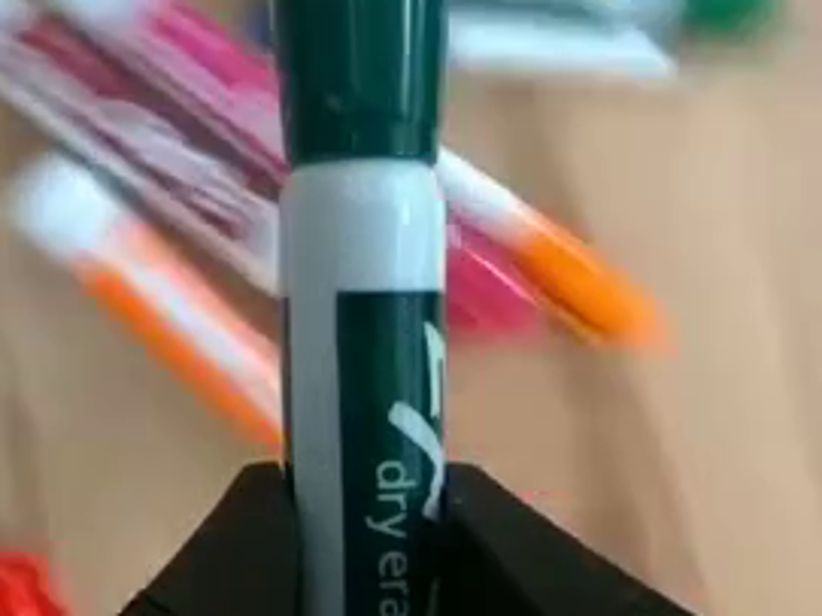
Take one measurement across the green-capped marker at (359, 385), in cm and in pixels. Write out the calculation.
True size ≈ 1.5 cm
Edges: (285, 385), (445, 385)
Size in the image = 445 - 285 = 160 px
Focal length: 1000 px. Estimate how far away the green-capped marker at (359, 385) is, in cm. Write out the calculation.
Distance from the camera = focal length · true size / size in the image = 1000 · 1.5 / 160 = 9.4 cm
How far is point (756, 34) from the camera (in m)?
0.21
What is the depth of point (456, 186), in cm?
20.9
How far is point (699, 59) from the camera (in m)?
0.22
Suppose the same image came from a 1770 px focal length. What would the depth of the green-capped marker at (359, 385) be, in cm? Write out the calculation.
Distance from the camera = focal length · true size / size in the image = 1770 · 1.5 / 160 = 16.6 cm
